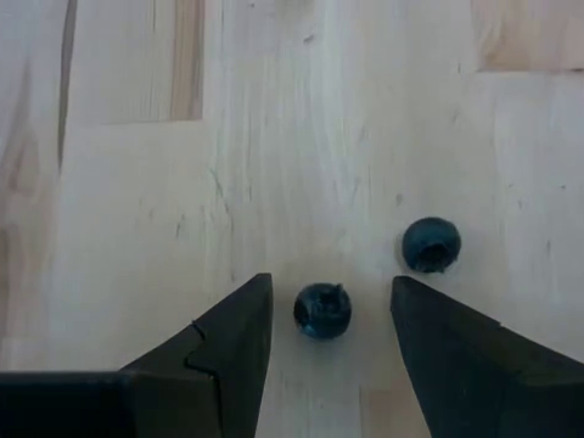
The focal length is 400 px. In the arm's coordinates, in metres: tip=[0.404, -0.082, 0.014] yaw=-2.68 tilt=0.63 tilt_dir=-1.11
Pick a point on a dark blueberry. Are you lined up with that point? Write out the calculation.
Dark blueberry: at (323, 304)
Going straight down, the gripper lands at: (334, 291)
Offset right in the picture ≈ -0.004 m
Offset up in the picture ≈ -0.005 m
Picture right, in the arm's axes = (cos(yaw), sin(yaw)) = (cos(-2.68), sin(-2.68)) = (-0.895, -0.445)
Picture up, in the arm's axes = (-sin(yaw), cos(yaw)) = (0.445, -0.895)
Move = offset right · picture right + offset up · picture up = -0.004 · (-0.895, -0.445) + (-0.005) · (0.445, -0.895) = (0.001, 0.006) m
New position = tip + move = (0.404, -0.082) + (0.001, 0.006) = (0.405, -0.076) m
Length of the move = √(0.001² + 0.006²) = 0.006 m
Lined up (within 0.02 m)? 0.006 < 0.02, so yes
